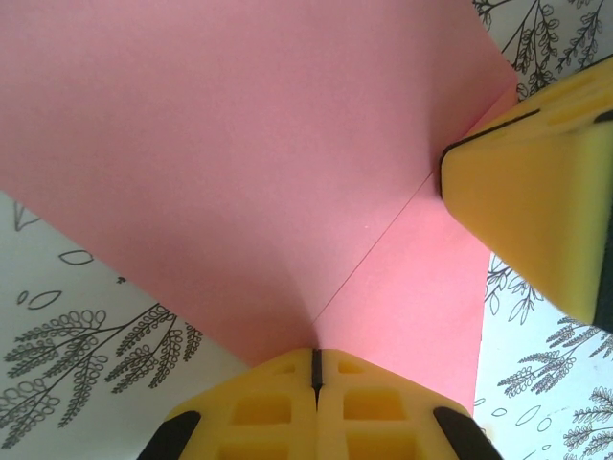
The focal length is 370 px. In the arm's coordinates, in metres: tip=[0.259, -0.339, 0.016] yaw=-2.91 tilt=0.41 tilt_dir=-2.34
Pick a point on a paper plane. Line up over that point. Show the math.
Paper plane: at (239, 172)
Spot straight below the gripper: (314, 363)
Error right in the picture ≈ -0.016 m
Error up in the picture ≈ 0.049 m
Picture right, in the arm's axes = (cos(yaw), sin(yaw)) = (cos(-2.91), sin(-2.91)) = (-0.973, -0.230)
Picture up, in the arm's axes = (-sin(yaw), cos(yaw)) = (0.230, -0.973)
Move = error right × picture right + error up × picture up = -0.016 × (-0.973, -0.230) + 0.049 × (0.230, -0.973) = (0.027, -0.044) m
Goal = tip + move = (0.259, -0.339) + (0.027, -0.044) = (0.286, -0.383) m
Length of the move = √(0.027² + (-0.044)²) = 0.052 m
Lined up already (within 0.02 m)? 0.052 ≥ 0.02, so no
